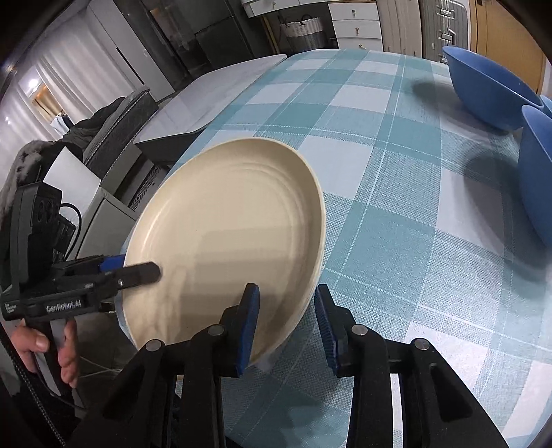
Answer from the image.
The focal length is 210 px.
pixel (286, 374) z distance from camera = 0.126 metres
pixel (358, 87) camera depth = 0.247 metres
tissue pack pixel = not in view
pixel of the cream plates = (224, 224)
